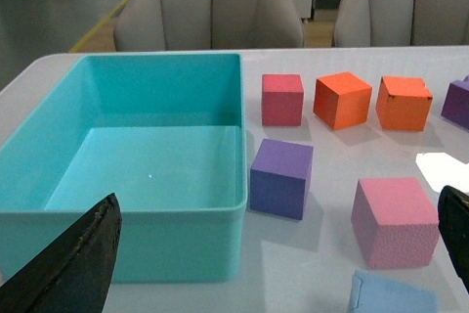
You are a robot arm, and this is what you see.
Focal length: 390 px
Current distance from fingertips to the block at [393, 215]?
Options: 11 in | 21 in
11 in
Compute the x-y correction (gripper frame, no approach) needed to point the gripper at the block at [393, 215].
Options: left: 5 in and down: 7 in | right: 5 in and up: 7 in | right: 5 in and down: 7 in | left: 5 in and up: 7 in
right: 5 in and down: 7 in
